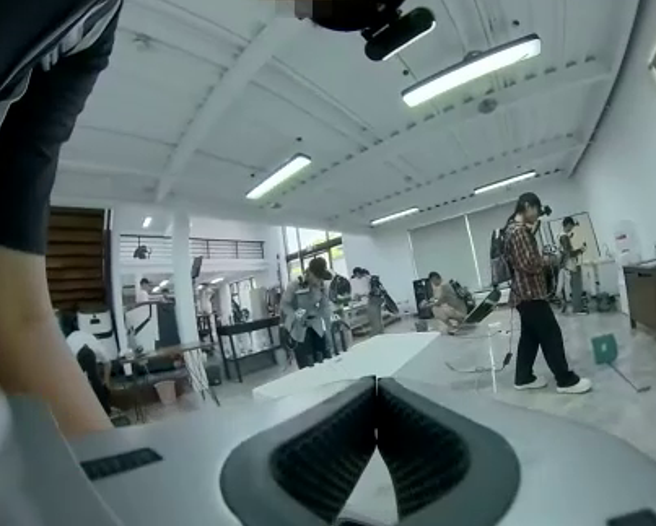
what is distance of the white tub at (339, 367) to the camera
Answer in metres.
1.673 metres
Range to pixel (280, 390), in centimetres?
139.6 centimetres
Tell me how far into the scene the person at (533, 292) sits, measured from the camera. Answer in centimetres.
136.4 centimetres
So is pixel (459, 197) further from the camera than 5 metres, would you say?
no
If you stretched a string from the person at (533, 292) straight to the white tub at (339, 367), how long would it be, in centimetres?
149.4 centimetres
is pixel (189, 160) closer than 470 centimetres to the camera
yes
